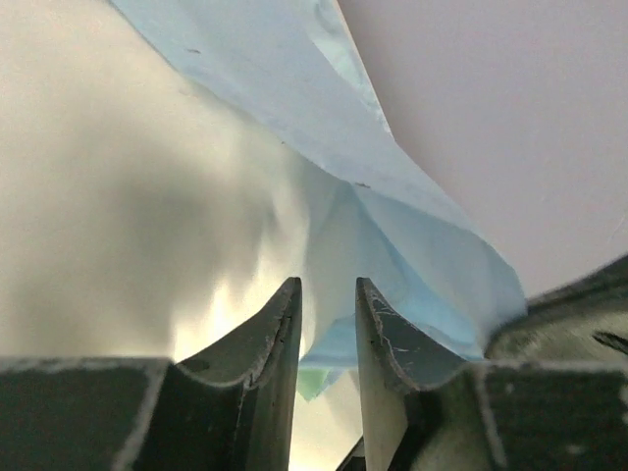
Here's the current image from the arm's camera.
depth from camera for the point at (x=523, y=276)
66.2cm from the camera.

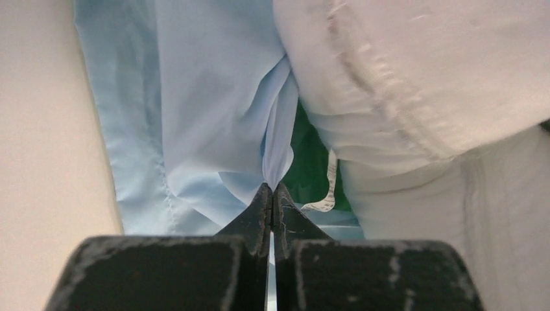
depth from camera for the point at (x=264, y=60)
15.1cm from the camera.

